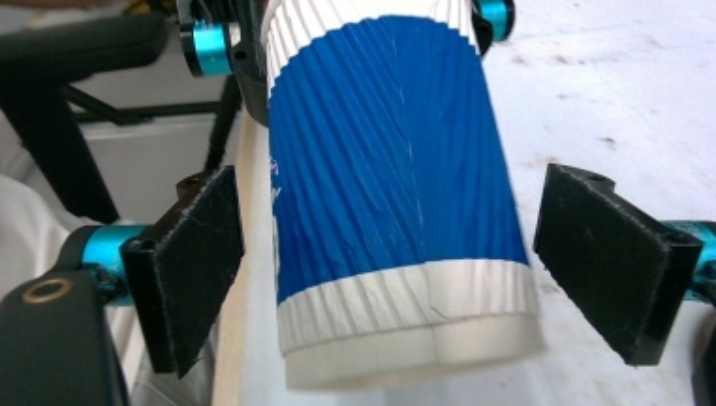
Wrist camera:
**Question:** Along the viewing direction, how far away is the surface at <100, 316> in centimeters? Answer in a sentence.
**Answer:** The range from the camera to the surface at <100, 316> is 5.9 cm.

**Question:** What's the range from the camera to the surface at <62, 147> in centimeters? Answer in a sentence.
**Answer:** The depth of the surface at <62, 147> is 42.5 cm.

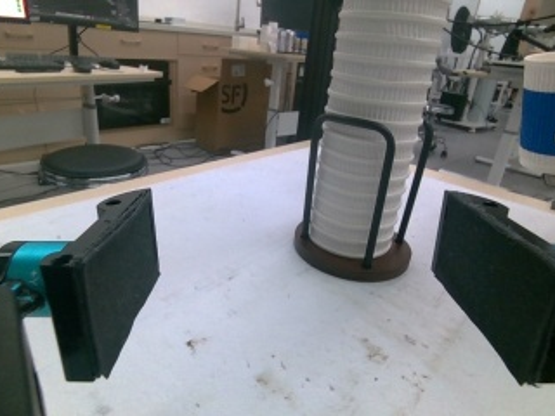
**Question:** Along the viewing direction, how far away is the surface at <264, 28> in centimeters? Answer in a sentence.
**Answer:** The range from the camera to the surface at <264, 28> is 223.9 cm.

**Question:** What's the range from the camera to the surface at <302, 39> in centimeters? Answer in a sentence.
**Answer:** The depth of the surface at <302, 39> is 237.9 cm.

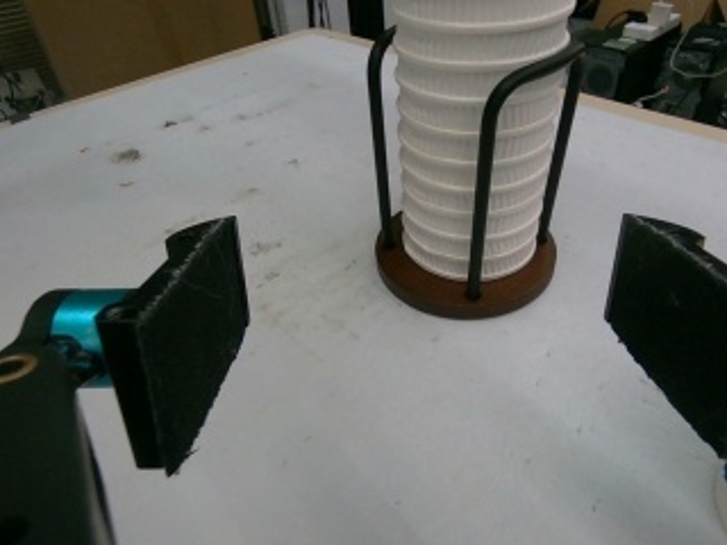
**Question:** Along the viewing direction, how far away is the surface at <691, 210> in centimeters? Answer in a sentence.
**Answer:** The range from the camera to the surface at <691, 210> is 31.4 cm.

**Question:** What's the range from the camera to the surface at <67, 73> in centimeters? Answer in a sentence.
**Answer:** The depth of the surface at <67, 73> is 169.1 cm.

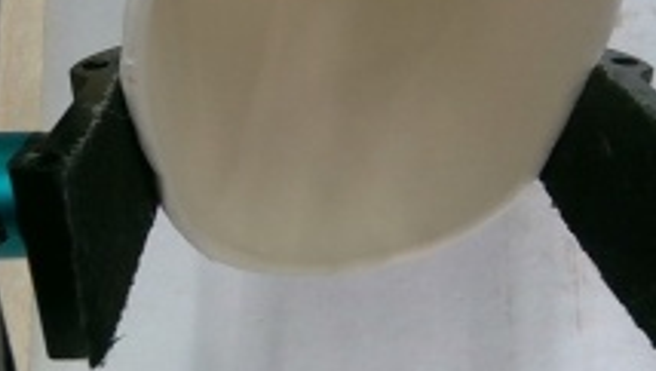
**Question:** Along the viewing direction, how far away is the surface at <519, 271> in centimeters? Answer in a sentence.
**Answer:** The range from the camera to the surface at <519, 271> is 21.3 cm.

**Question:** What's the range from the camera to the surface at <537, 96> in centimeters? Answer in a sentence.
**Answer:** The depth of the surface at <537, 96> is 9.8 cm.

